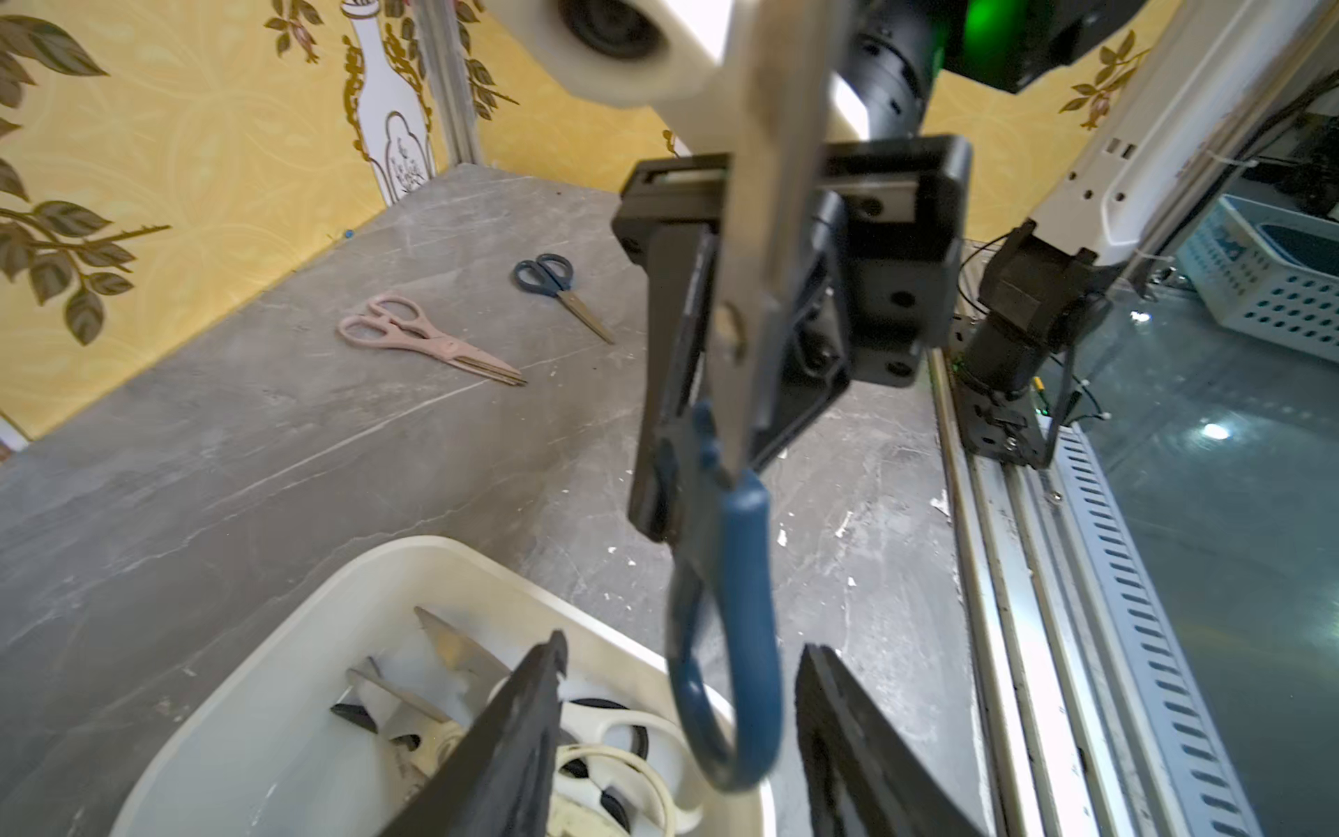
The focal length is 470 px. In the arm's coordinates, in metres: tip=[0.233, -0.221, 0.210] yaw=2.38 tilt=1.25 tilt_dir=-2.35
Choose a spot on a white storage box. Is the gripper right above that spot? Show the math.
White storage box: at (262, 768)
Where the gripper would land: (655, 798)
Offset right in the image ≈ -0.194 m
Offset up in the image ≈ 0.012 m
Image right, in the arm's axes = (cos(yaw), sin(yaw)) = (cos(2.38), sin(2.38)) = (-0.724, 0.690)
Image up, in the arm's axes = (-sin(yaw), cos(yaw)) = (-0.690, -0.724)
Move = offset right × image right + offset up × image up = -0.194 × (-0.724, 0.690) + 0.012 × (-0.690, -0.724) = (0.132, -0.143) m
Goal = tip + move = (0.233, -0.221) + (0.132, -0.143) = (0.365, -0.364) m
Length of the move = √(0.132² + (-0.143)²) = 0.195 m
Lined up (within 0.02 m)? 0.195 ≥ 0.02, so no
